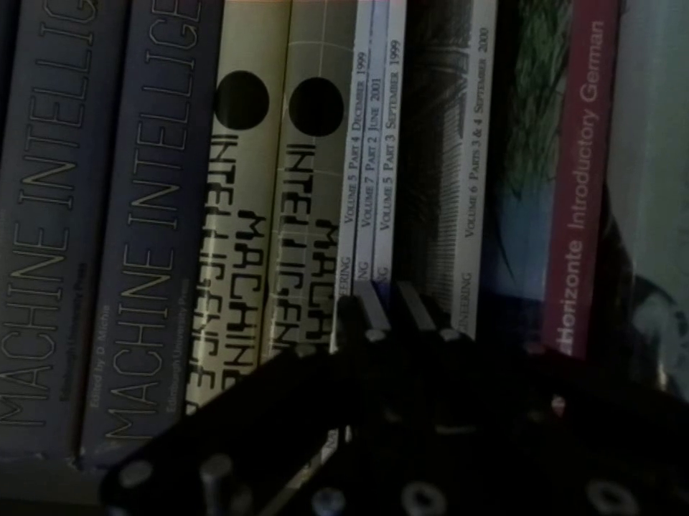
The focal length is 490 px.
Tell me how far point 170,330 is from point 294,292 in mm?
52

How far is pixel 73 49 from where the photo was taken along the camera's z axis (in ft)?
0.581

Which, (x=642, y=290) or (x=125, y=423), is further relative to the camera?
(x=125, y=423)

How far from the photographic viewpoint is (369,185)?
0.165 metres

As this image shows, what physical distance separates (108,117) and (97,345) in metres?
0.090

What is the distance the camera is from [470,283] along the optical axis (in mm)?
169

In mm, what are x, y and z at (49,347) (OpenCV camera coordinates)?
(-114, 34, 178)

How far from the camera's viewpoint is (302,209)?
0.651 feet

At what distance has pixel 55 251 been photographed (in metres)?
0.178

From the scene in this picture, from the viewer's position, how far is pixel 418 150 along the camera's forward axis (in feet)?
0.607

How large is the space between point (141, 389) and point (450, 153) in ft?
0.482

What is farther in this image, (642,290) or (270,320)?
(270,320)

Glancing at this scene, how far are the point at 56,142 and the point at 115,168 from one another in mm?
23

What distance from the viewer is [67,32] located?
176 mm

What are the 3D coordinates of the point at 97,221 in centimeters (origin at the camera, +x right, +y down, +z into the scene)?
(-9.7, -1.4, 18.3)

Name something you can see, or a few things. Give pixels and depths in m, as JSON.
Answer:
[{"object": "thicker white-spined volume", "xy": [475, 144], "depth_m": 0.171}, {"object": "red-spined book", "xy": [579, 178], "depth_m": 0.167}]

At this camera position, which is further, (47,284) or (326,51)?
(326,51)

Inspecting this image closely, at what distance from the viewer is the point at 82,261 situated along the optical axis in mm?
181
